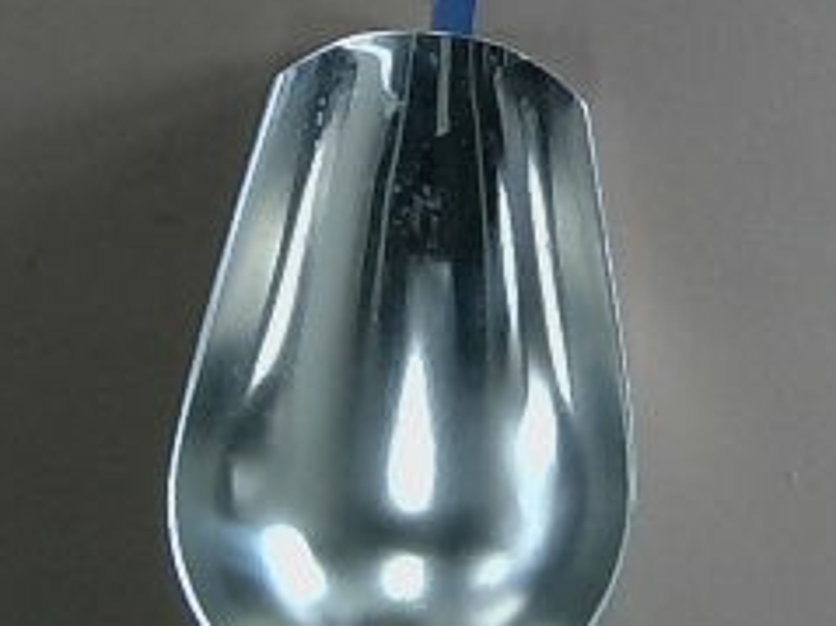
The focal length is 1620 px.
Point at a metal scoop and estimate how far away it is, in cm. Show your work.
Position in the image: (400, 463)
Endpoints: (178, 428), (622, 526)
Span in pixels = √((622 - 178)² + (526 - 428)²) = 455 px
Actual span ≈ 9.7 cm
Distance from the camera = focal length · actual span / span in pixels = 1620 · 9.7 / 455 = 34.5 cm
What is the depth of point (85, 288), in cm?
37.8
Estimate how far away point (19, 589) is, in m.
0.38
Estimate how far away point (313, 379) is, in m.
0.35
